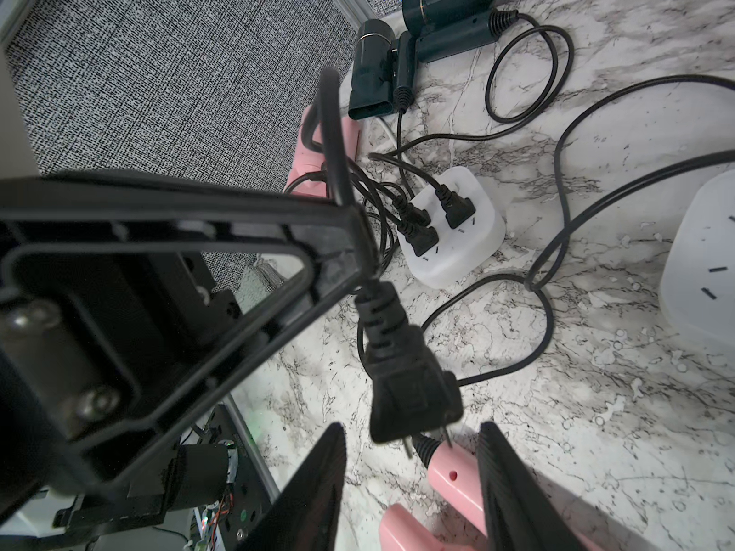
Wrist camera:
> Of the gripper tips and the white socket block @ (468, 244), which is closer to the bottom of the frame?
the gripper tips
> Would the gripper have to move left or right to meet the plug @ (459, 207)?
right
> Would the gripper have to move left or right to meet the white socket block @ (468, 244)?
right
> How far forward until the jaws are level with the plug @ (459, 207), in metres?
0.204 m
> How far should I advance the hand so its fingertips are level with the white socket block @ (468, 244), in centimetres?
19.0 cm
